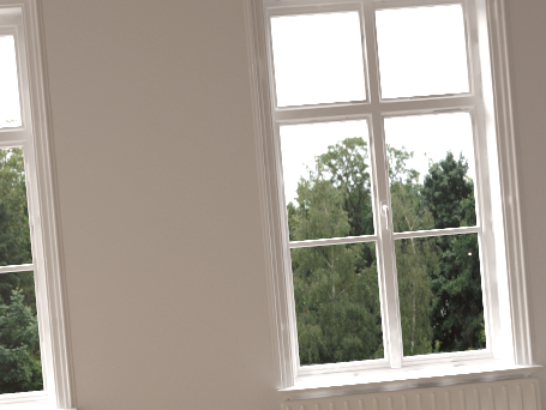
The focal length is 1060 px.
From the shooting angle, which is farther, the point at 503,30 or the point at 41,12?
the point at 503,30

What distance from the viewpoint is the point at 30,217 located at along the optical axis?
16.3 ft

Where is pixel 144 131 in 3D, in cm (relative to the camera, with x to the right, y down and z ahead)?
(-59, -34, 488)

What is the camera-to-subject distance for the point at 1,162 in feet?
16.3

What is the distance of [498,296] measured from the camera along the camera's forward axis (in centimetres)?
527

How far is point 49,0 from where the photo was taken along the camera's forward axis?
484 cm

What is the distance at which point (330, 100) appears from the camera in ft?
17.2

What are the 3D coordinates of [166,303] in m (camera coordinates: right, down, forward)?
(-0.49, 0.46, 4.86)

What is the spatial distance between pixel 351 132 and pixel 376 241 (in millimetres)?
544

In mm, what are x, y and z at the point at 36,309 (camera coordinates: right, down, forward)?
(-1123, 498, 4972)

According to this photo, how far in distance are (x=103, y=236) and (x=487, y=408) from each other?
1.95 meters

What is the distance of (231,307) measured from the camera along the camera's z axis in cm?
490

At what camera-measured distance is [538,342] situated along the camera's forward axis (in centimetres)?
511

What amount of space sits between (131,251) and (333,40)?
4.69 ft

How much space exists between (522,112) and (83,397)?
2450mm

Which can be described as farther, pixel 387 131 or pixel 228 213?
pixel 387 131

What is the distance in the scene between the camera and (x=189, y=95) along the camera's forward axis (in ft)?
16.1

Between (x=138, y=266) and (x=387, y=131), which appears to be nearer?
(x=138, y=266)

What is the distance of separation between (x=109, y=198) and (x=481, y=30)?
1.96m

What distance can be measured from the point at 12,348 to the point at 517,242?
8.02 feet

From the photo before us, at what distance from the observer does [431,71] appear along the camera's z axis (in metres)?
5.31
